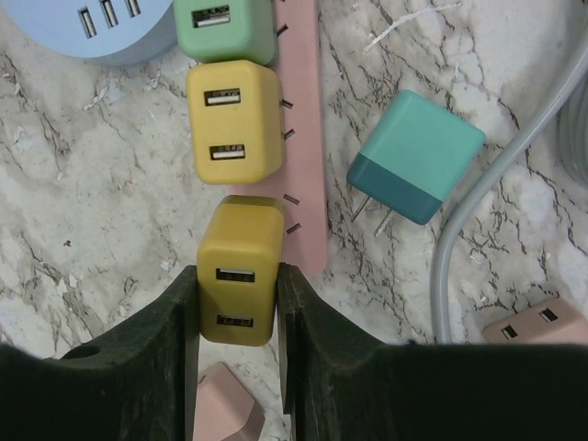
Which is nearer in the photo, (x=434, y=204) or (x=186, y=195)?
(x=434, y=204)

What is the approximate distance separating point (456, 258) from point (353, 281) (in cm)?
5.2

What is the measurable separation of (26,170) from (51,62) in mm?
66

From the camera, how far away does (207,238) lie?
0.413 ft

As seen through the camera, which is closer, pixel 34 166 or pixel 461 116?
pixel 461 116

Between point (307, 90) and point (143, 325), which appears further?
point (307, 90)

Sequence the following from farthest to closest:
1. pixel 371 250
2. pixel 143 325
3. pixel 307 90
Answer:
1. pixel 371 250
2. pixel 307 90
3. pixel 143 325

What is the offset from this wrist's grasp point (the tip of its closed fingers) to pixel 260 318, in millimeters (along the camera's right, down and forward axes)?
(8, 13, -17)

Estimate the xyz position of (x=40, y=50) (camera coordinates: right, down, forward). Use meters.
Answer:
(-0.141, -0.095, 0.209)

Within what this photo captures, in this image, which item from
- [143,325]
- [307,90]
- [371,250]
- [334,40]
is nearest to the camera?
[143,325]

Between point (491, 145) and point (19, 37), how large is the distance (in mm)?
253

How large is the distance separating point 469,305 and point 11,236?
0.28 m

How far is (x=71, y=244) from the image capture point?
0.23m

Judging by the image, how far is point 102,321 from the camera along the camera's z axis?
0.804 ft

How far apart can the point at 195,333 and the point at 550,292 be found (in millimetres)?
179

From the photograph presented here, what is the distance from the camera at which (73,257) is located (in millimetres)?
237

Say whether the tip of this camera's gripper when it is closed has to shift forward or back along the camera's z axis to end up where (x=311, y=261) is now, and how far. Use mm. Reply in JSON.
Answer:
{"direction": "forward", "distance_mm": 38}

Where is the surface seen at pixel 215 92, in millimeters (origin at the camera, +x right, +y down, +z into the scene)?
(-26, -43, 132)

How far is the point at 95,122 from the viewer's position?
21.4 cm

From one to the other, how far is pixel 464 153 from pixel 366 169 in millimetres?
39

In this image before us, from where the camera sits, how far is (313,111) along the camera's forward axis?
17.0cm

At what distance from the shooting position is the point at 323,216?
0.18 m

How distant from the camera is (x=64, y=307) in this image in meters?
0.25

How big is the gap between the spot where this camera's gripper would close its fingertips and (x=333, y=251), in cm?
7.5

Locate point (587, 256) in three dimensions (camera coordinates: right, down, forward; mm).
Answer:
(135, 17, 195)

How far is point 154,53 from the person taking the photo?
0.19 meters

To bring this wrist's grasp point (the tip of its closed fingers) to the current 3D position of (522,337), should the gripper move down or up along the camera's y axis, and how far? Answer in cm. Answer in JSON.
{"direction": "down", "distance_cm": 3.4}
